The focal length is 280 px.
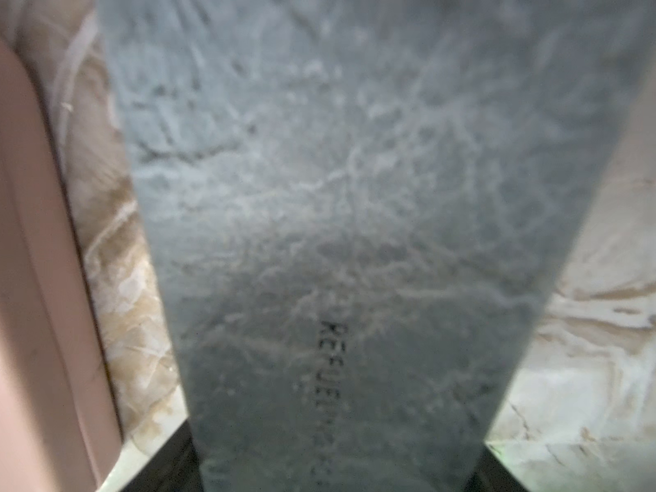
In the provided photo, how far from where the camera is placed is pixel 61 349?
84 millimetres

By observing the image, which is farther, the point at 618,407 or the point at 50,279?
the point at 618,407

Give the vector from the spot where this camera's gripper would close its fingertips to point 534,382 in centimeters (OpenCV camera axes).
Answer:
(8.1, -0.1, 1.4)

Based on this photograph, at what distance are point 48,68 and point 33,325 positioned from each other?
64 millimetres

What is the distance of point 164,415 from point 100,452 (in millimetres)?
24

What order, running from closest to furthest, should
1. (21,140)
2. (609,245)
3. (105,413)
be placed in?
(21,140) → (609,245) → (105,413)

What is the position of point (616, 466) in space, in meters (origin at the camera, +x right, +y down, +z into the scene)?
(0.131, 0.093, 0.128)

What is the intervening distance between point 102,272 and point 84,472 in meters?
0.073

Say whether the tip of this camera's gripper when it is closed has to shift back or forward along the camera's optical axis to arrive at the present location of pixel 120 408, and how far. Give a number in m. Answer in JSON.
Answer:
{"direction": "forward", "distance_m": 0.022}

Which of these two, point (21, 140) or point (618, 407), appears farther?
point (618, 407)

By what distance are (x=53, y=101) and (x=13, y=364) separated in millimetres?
66

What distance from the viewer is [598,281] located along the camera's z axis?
9.2 cm

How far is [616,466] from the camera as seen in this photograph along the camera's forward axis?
128 millimetres

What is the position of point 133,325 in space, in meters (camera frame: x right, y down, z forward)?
(-0.072, 0.027, 0.101)

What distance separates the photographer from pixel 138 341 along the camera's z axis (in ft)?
0.340

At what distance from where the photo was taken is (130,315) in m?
0.099

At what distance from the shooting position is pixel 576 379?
0.108 meters

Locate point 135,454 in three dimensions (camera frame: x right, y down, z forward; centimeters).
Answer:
(-9.2, 9.2, 13.0)

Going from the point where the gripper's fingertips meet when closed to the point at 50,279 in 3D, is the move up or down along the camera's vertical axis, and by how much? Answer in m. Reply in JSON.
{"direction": "up", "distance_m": 0.041}

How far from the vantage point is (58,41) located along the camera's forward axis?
6.8cm

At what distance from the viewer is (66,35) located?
67 millimetres

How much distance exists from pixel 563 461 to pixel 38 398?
8.00 inches

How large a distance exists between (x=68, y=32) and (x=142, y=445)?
0.151 m

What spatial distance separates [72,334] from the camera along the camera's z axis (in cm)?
8.9

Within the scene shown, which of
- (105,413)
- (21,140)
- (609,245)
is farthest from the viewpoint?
(105,413)

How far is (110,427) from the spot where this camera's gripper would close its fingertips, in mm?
94

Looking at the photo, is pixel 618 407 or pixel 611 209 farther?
pixel 618 407
